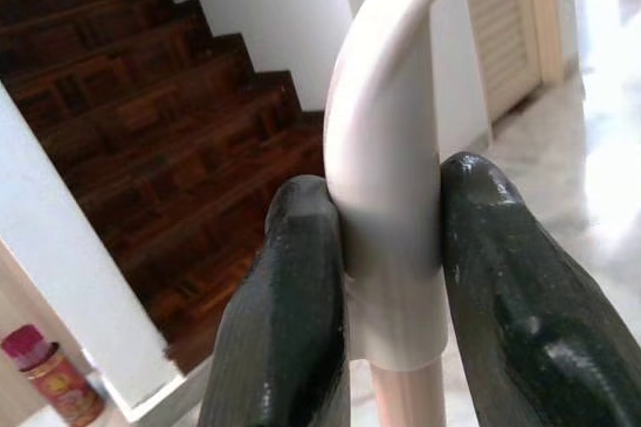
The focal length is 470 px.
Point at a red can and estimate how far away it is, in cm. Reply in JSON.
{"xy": [40, 359], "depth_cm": 111.2}
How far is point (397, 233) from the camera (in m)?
0.084
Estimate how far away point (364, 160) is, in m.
0.078
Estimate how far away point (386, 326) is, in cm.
9.8
